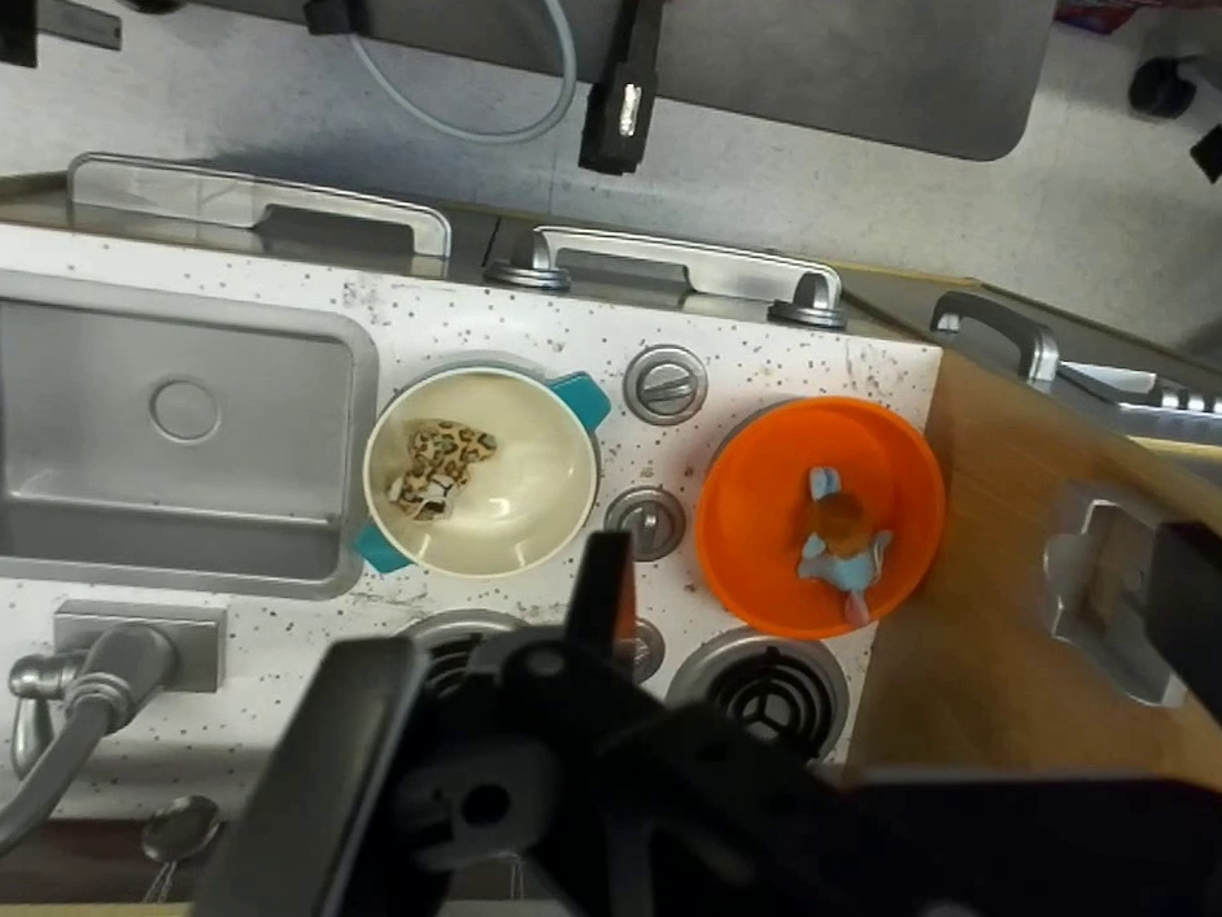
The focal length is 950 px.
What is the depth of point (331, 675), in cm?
11.0
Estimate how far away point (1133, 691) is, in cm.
38.5
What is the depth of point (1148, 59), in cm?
115.8
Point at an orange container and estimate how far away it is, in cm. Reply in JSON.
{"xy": [741, 528], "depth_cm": 61.2}
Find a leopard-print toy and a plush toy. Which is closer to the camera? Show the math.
Leopard-print toy: at (441, 470), depth ~ 54.0 cm
Plush toy: at (842, 540), depth ~ 60.7 cm
Depths: 54.0 < 60.7
Answer: leopard-print toy
